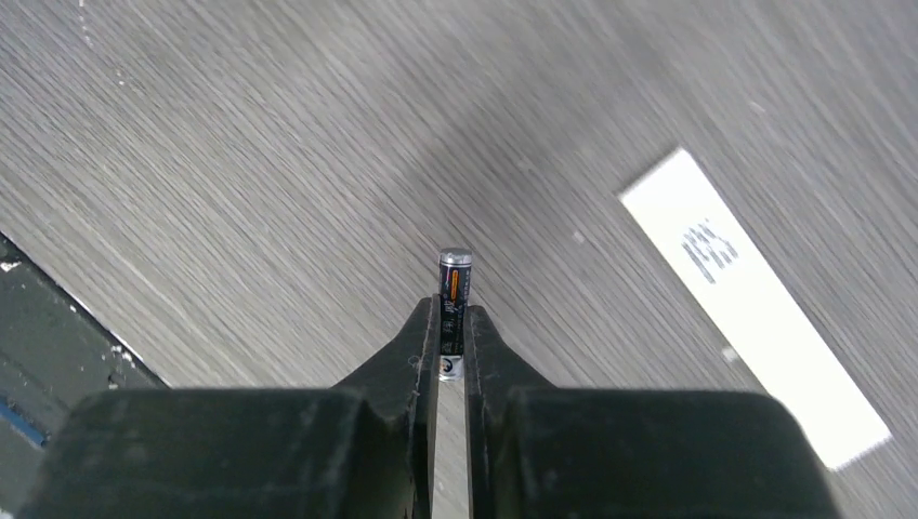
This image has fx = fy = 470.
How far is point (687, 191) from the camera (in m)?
0.174
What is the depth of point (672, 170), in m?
0.172
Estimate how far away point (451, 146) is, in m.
0.173
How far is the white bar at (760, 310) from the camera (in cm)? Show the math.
Real size ≈ 2.9 cm
Endpoints: (725, 337), (787, 291)
Size in the image = sqrt((787 - 725)^2 + (337 - 291)^2) = 77 px
Depth = focal length * real size / size in the image = 470 * 2.9 / 77 = 17.7 cm
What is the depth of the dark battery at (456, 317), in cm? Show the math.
Real size ≈ 3.9 cm
Endpoints: (456, 249), (456, 377)
Size in the image = 377 - 249 = 128 px
Depth = focal length * real size / size in the image = 470 * 3.9 / 128 = 14.3 cm
